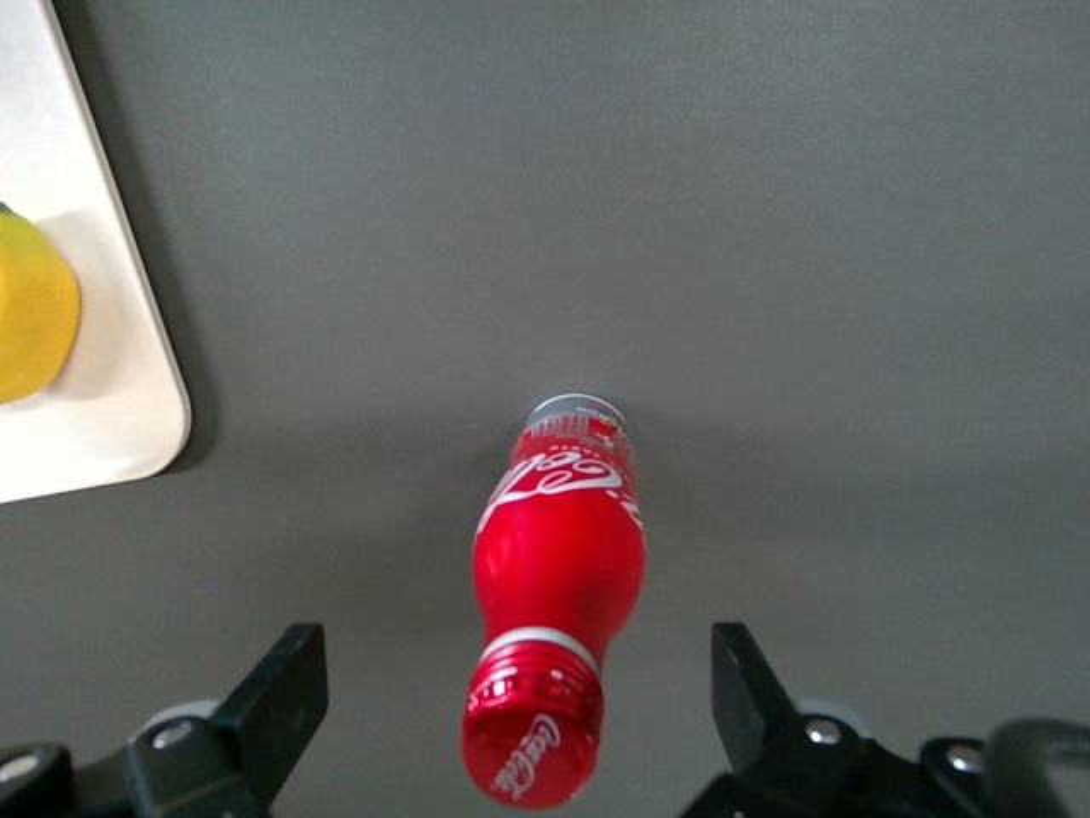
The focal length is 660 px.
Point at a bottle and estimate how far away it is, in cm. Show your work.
Location: (557, 546)
Edges: (476, 596), (633, 606)
Size in pixels = √((633 − 476)² + (606 − 596)²) = 157 px
Physical size ≈ 3.9 cm
Depth = focal length × physical size / size in pixels = 660 × 3.9 / 157 = 16.4 cm
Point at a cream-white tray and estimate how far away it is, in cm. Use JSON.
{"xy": [108, 421], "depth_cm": 29.5}
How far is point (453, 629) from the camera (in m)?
0.32
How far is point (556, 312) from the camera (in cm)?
27.7
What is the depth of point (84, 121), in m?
0.26
